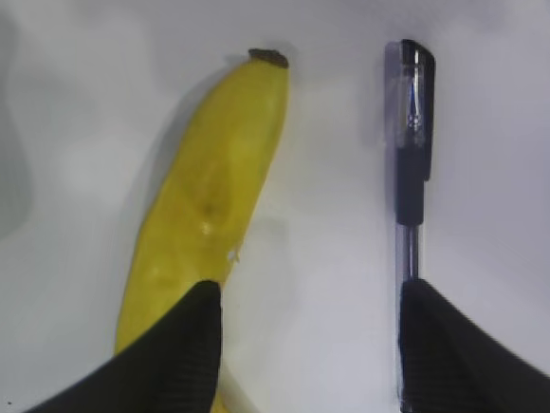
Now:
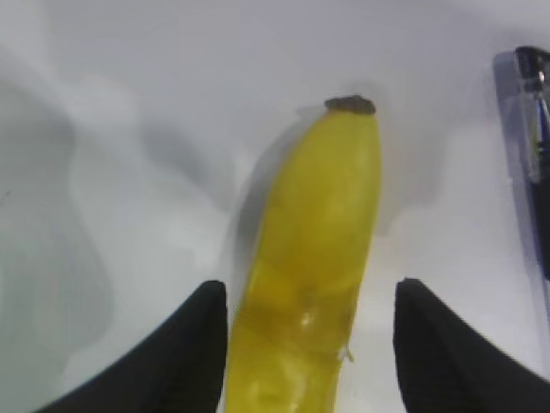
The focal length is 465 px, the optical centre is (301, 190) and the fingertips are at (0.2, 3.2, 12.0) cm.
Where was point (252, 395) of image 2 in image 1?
[151, 278]
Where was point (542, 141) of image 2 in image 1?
[409, 116]
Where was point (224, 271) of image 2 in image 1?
[143, 180]
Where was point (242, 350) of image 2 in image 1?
[148, 241]
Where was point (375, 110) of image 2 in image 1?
[287, 65]
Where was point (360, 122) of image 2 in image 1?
[275, 72]
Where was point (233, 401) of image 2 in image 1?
[134, 281]
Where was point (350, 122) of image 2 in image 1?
[266, 71]
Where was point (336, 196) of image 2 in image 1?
[245, 126]
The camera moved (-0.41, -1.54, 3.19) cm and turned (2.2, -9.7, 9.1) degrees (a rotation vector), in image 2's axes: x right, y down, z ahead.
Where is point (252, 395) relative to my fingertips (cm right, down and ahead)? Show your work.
Match in image 1: (151, 278)
Lens distortion: small
With the camera's turn undone = (151, 278) rotated by (-2.2, 9.7, -9.1) degrees = (249, 309)
Parallax in y = 309 − 395 = -86 px
Pixels from centre = 309 − 190 = 119 px
Depth = (focal length × move down − pixels from centre × move ahead) / parallax = (465 × (-1.54) − 119 × 3.19) / (-86) = (-716.1 − 379.61) / (-86) = -1095.71 / (-86) = 12.7 cm
Right of the camera = (x − centre x) × depth / focal length = (252 − 301) × 12.7 / 465 = -1.3 cm
Down from the camera = (y − centre y) × depth / focal length = (395 − 190) × 12.7 / 465 = 5.6 cm
From the fingertips = (right, down, depth) − fingertips = (-1.3, 5.6, 12.7) − (0.2, 3.2, 12.0) = (-1.5, 2.4, 0.7) cm
Between the fingers? no
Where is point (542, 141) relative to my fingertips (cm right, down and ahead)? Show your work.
Match in image 1: (409, 116)
Lens distortion: small
With the camera's turn undone = (409, 116) rotated by (-2.2, 9.7, -9.1) degrees = (482, 107)
Parallax in x = 482 − 542 = -60 px
Pixels from centre = 482 − 301 = 181 px
Depth = (focal length × move right − pixels from centre × move ahead) / parallax = (465 × (-0.41) − 181 × 3.19) / (-60) = (-190.65 − 577.39) / (-60) = -768.04 / (-60) = 12.8 cm
Right of the camera = (x − centre x) × depth / focal length = (542 − 301) × 12.8 / 465 = 6.6 cm
Down from the camera = (y − centre y) × depth / focal length = (141 − 190) × 12.8 / 465 = -1.3 cm
From the fingertips = (right, down, depth) − fingertips = (6.6, -1.3, 12.8) − (0.2, 3.2, 12.0) = (6.4, -4.5, 0.8) cm
Between the fingers? no
